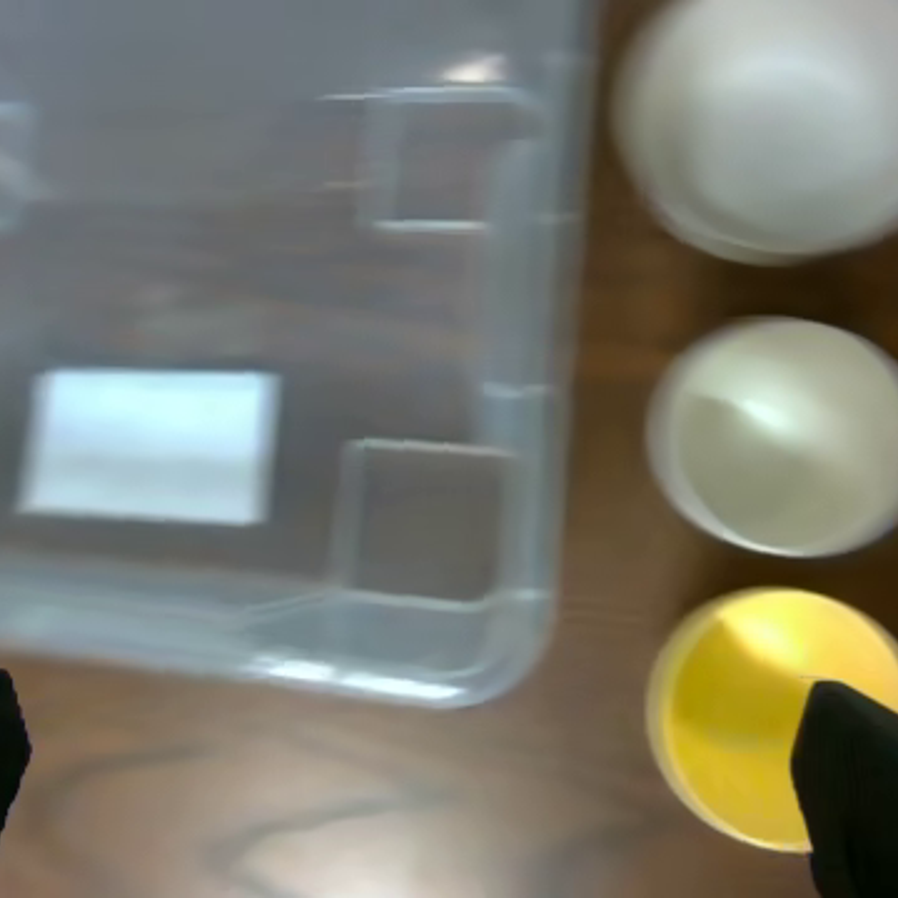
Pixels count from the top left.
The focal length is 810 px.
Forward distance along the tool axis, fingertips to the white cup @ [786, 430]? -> 22.9 centimetres
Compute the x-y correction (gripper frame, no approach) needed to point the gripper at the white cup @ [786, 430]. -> right by 15.7 centimetres, down by 5.9 centimetres
